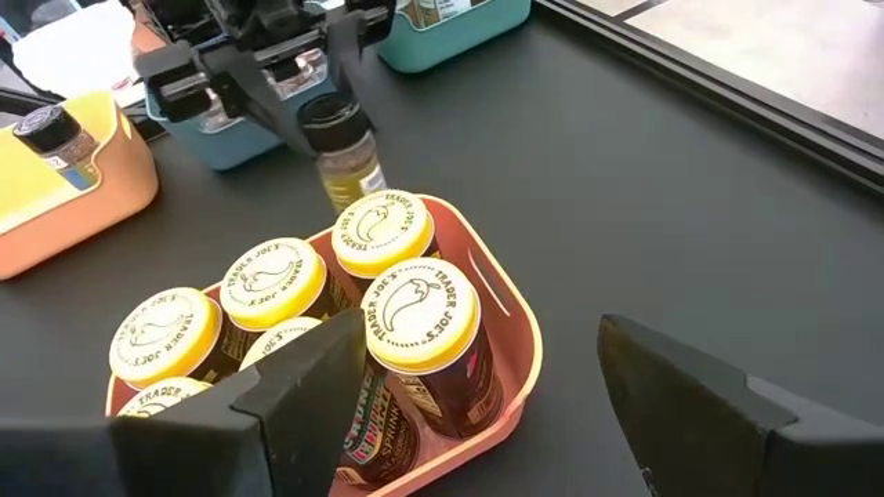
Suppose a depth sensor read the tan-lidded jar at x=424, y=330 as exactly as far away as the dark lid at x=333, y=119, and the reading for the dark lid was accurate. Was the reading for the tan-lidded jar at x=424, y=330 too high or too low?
Too high.
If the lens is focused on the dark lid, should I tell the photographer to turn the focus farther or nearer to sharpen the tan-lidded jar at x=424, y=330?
Nearer.
